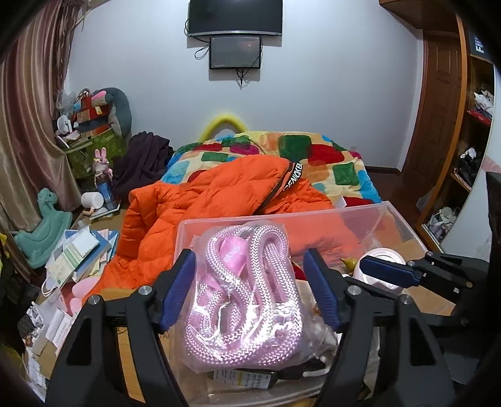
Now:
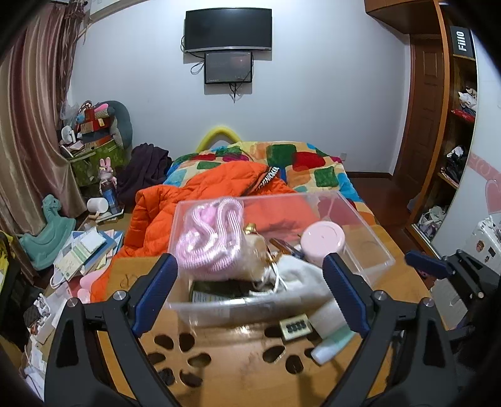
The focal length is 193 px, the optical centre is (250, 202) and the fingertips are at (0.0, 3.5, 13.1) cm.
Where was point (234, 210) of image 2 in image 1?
[273, 243]
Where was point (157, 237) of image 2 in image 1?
[154, 257]
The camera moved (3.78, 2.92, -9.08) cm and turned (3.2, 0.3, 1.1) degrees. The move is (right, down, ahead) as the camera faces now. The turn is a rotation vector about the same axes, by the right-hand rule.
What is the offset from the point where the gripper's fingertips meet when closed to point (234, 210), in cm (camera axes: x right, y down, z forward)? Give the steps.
Same point in image 1: (273, 243)
Lens distortion: small
With the camera's turn undone = (273, 243) rotated by (-3.2, -0.3, -1.1) degrees = (273, 254)
Disparity in y = 254 − 210 = 44 px
Pixels from centre = 254 − 202 = 52 px
Depth = (focal length × move down − pixels from centre × move ahead) / disparity = (193 × 2.92 − 52 × (-9.08)) / 44 = (563.56 − (-472.16)) / 44 = 1035.72 / 44 = 23.5 cm
Right of the camera = (x − centre x) × depth / focal length = (234 − 250) × 23.5 / 193 = -1.9 cm
Down from the camera = (y − centre y) × depth / focal length = (210 − 202) × 23.5 / 193 = 1.0 cm
From the fingertips = (right, down, depth) − fingertips = (-1.9, 1.0, 23.5) − (0.0, 3.5, 13.1) = (-1.9, -2.5, 10.4) cm
If I closed now, would that point be between the fingertips? no
